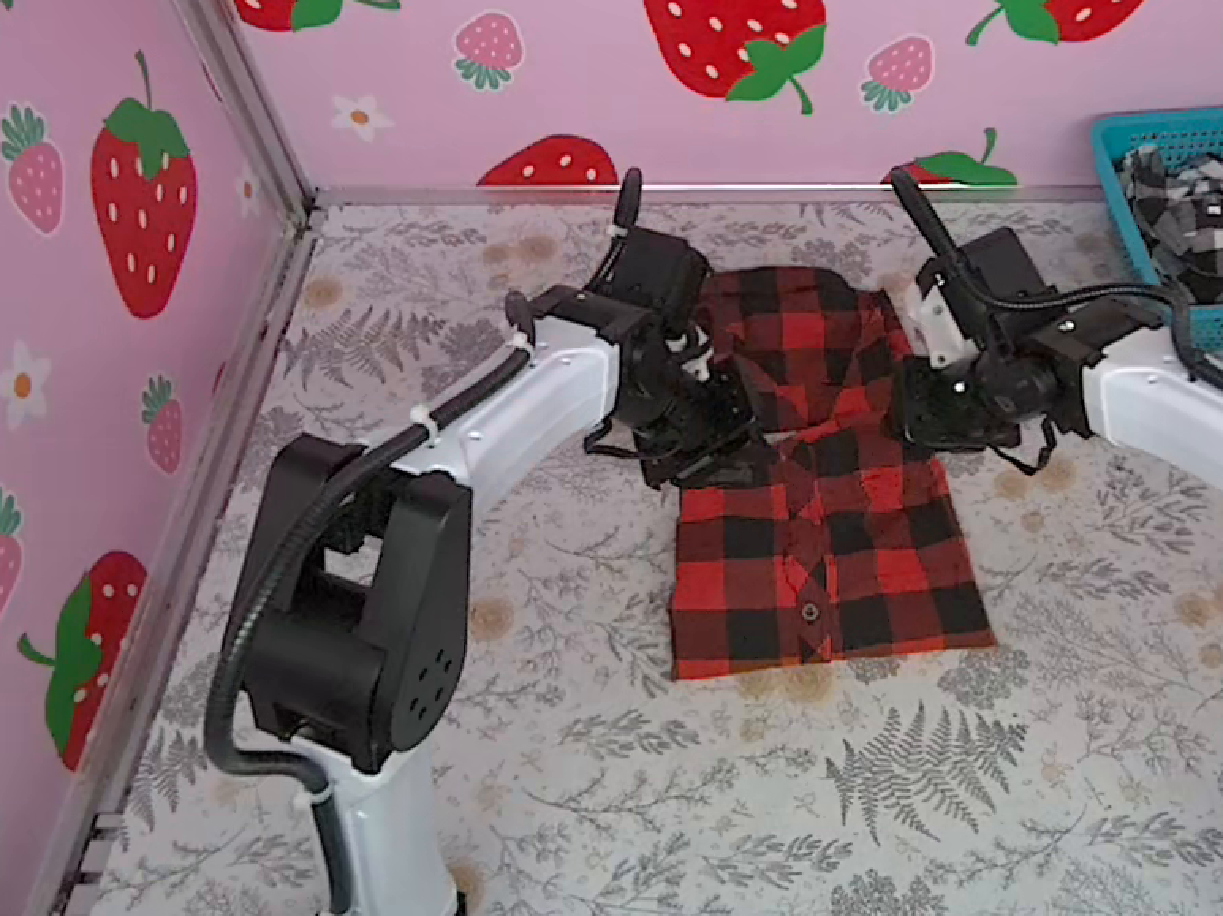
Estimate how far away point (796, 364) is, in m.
1.08
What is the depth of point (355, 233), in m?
1.21
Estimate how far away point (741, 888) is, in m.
0.81
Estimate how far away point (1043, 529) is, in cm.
98.7
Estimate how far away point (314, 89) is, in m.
1.16
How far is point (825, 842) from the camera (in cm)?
83.0
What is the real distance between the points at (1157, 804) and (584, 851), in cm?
41.6
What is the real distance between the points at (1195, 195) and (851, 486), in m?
0.46
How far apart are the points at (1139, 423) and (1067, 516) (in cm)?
37.3
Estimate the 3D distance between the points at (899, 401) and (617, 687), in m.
0.32
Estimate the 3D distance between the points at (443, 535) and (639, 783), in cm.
43.5
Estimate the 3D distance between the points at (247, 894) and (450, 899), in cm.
24.2
